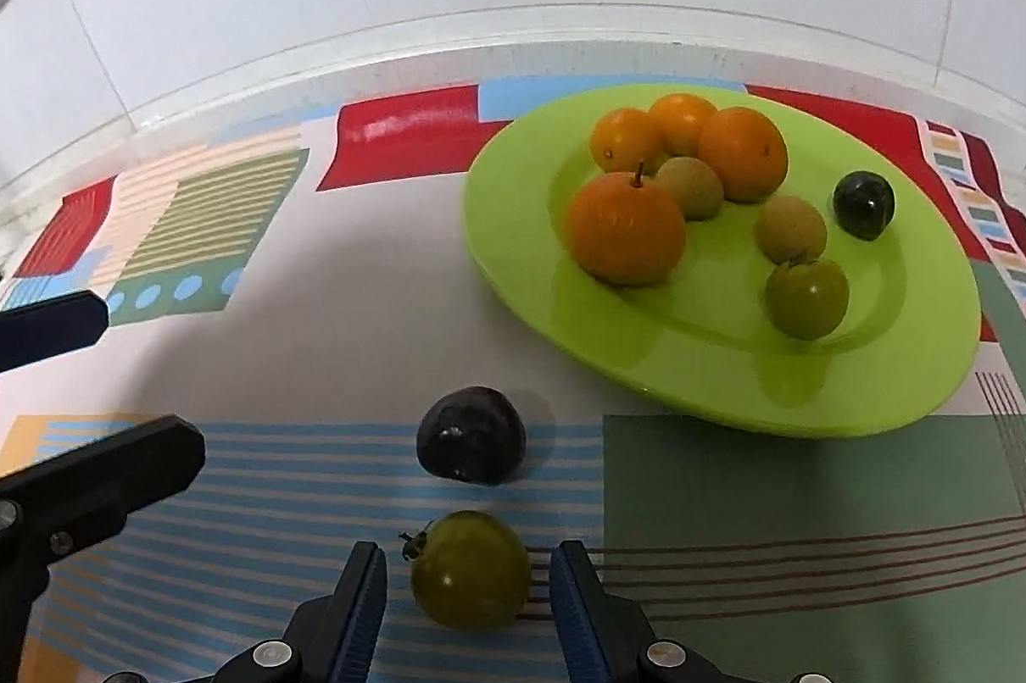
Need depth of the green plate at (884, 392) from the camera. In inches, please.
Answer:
4.6 in
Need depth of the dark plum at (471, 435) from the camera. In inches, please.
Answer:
5.1 in
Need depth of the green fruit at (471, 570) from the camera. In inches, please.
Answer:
4.3 in
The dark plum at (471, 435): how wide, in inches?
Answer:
1.1 in
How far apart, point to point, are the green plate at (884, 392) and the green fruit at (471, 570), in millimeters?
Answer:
129 mm
